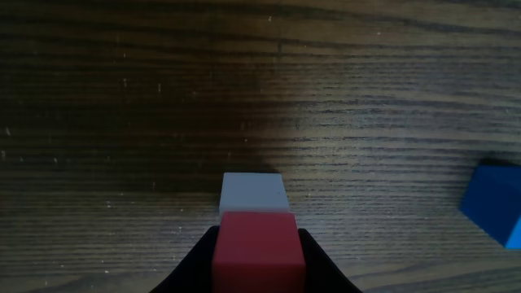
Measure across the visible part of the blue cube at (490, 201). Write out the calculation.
Physical span ~ 3.2 cm
Opposite edges: (490, 164), (490, 235)
Span in pixels = 235 - 164 = 71 px
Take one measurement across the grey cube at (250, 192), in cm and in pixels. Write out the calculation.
Physical span ~ 2.5 cm
Opposite edges: (220, 194), (284, 190)
Span in pixels = sqrt((284 - 220)**2 + (194 - 190)**2) = 64 px
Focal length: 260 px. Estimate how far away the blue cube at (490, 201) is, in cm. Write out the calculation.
Distance from the camera = focal length * physical span / span in pixels = 260 * 3.2 / 71 = 11.7 cm
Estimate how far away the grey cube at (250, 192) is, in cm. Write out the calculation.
Distance from the camera = focal length * physical span / span in pixels = 260 * 2.5 / 64 = 10.2 cm
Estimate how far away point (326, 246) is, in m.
0.137
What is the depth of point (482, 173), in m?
0.119
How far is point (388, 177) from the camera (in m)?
0.123
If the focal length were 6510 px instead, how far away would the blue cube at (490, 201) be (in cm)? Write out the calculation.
Distance from the camera = focal length * physical span / span in pixels = 6510 * 3.2 / 71 = 293.4 cm
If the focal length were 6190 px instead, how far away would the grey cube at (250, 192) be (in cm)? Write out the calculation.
Distance from the camera = focal length * physical span / span in pixels = 6190 * 2.5 / 64 = 241.8 cm
